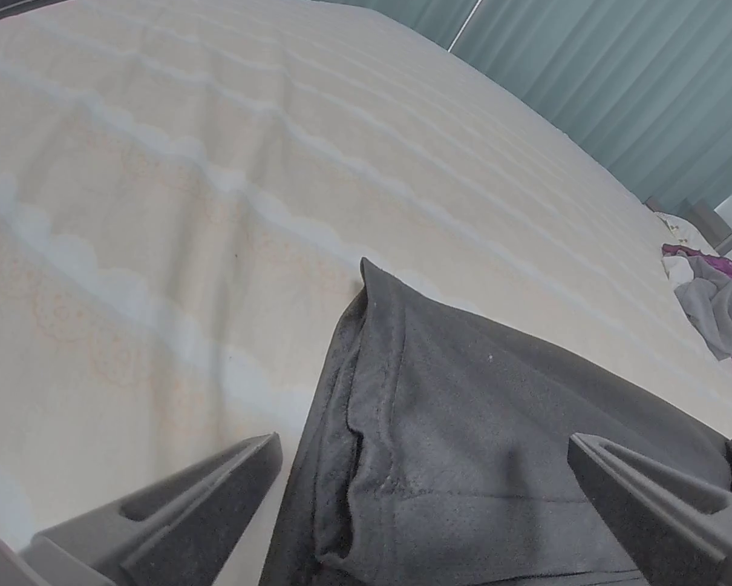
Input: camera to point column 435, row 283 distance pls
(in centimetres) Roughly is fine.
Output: about 16 centimetres
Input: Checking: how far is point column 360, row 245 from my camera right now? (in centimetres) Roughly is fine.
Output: about 16 centimetres
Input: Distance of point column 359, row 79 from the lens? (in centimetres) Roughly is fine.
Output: about 32 centimetres
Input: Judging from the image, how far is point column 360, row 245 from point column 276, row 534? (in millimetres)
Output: about 127 millimetres
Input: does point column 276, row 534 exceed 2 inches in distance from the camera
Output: yes
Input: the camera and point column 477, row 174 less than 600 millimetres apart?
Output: yes
